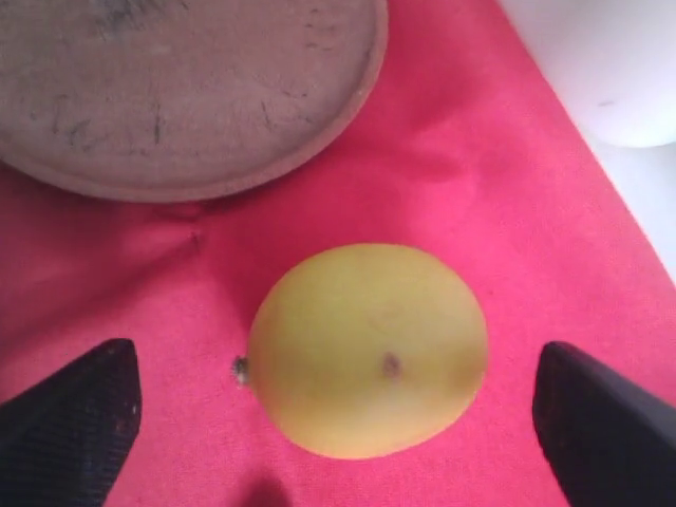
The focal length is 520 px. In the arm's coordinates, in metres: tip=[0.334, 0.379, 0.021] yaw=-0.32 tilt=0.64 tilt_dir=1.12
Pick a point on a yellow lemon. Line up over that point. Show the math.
Yellow lemon: at (370, 350)
Where the gripper would land: (333, 371)
Gap right in the picture ≈ 0.007 m
Gap up in the picture ≈ 0.004 m
Picture right, in the arm's axes = (cos(yaw), sin(yaw)) = (cos(-0.32), sin(-0.32)) = (0.949, -0.315)
Picture up, in the arm's axes = (-sin(yaw), cos(yaw)) = (0.315, 0.949)
Move = gap right × picture right + gap up × picture up = 0.007 × (0.949, -0.315) + 0.004 × (0.315, 0.949) = (0.008, 0.002) m
New position = tip + move = (0.334, 0.379) + (0.008, 0.002) = (0.342, 0.381) m
Distance to move = √(0.008² + 0.002²) = 0.008 m
Lined up already (within 0.02 m)? 0.008 < 0.02, so yes
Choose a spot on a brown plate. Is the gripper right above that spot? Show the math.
Brown plate: at (181, 86)
Where the gripper would land: (333, 371)
Gap right in the picture ≈ -0.048 m
Gap up in the picture ≈ 0.091 m
Picture right, in the arm's axes = (cos(yaw), sin(yaw)) = (cos(-0.32), sin(-0.32)) = (0.949, -0.315)
Picture up, in the arm's axes = (-sin(yaw), cos(yaw)) = (0.315, 0.949)
Move = gap right × picture right + gap up × picture up = -0.048 × (0.949, -0.315) + 0.091 × (0.315, 0.949) = (-0.017, 0.101) m
New position = tip + move = (0.334, 0.379) + (-0.017, 0.101) = (0.317, 0.480) m
Distance to move = √((-0.017)² + 0.101²) = 0.102 m
Lined up (within 0.02 m)? 0.102 ≥ 0.02, so no
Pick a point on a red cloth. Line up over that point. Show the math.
Red cloth: at (465, 158)
Where the gripper would land: (333, 371)
Gap right in the picture ≈ 0.051 m
Gap up in the picture ≈ 0.073 m
Picture right, in the arm's axes = (cos(yaw), sin(yaw)) = (cos(-0.32), sin(-0.32)) = (0.949, -0.315)
Picture up, in the arm's axes = (-sin(yaw), cos(yaw)) = (0.315, 0.949)
Move = gap right × picture right + gap up × picture up = 0.051 × (0.949, -0.315) + 0.073 × (0.315, 0.949) = (0.071, 0.053) m
New position = tip + move = (0.334, 0.379) + (0.071, 0.053) = (0.405, 0.432) m
Distance to move = √(0.071² + 0.053²) = 0.089 m
Lined up already (within 0.02 m)? 0.089 ≥ 0.02, so no
